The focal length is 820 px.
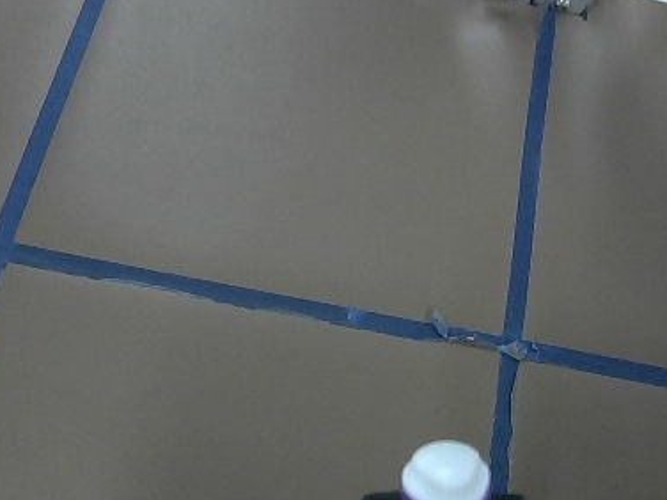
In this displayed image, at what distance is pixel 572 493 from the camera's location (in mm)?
369

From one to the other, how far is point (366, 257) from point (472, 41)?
0.495 feet

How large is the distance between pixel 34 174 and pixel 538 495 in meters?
0.282

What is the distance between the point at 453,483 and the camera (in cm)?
13.7

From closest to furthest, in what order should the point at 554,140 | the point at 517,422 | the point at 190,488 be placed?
the point at 190,488 → the point at 517,422 → the point at 554,140

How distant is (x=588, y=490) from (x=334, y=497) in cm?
11.6

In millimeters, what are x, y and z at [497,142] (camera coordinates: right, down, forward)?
(89, -58, 441)

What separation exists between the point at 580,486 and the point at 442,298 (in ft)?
0.354

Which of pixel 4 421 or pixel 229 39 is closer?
pixel 4 421

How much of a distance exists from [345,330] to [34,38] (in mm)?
225

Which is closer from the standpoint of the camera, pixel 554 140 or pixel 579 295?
pixel 579 295

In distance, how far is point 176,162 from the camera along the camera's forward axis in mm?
418

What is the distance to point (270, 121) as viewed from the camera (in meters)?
0.433

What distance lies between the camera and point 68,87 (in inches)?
16.91

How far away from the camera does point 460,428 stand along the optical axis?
37.6 centimetres

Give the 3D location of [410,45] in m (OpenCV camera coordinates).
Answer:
(0.044, -0.115, 0.461)

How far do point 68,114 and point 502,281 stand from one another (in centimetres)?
23.5

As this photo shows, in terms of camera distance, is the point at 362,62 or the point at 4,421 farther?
the point at 362,62

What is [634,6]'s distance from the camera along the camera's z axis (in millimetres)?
489

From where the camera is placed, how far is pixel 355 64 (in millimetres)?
453

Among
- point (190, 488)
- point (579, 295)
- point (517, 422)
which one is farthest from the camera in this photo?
point (579, 295)

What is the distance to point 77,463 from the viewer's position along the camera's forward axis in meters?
0.356

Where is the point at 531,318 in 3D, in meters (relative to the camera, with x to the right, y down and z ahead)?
(0.098, 0.034, 0.402)
